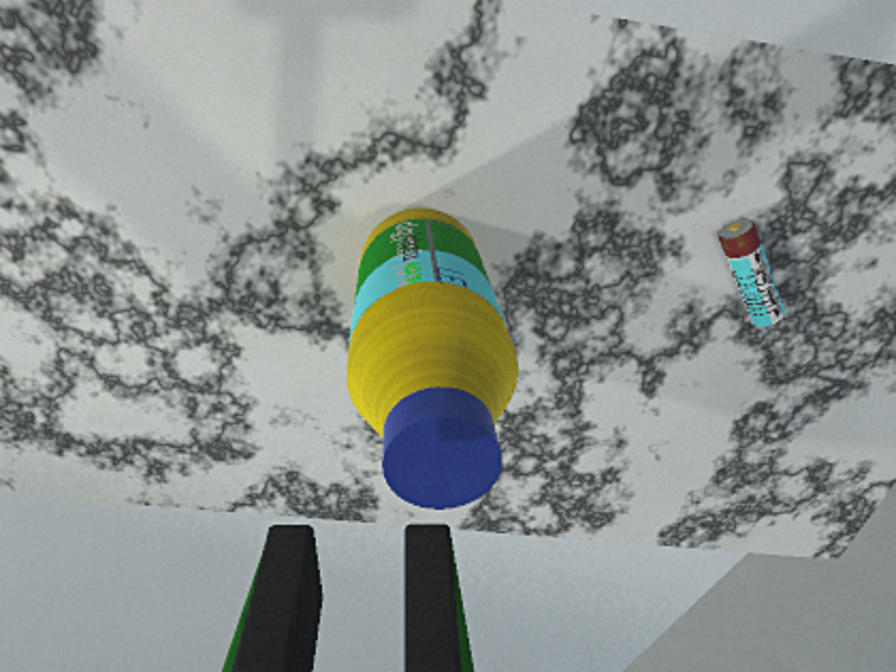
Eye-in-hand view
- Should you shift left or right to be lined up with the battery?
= right
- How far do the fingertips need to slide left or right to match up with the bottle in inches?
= 0.6 right
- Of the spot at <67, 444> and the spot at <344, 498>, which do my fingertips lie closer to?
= spot at <344, 498>
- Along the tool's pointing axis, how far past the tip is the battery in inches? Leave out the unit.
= 6.0
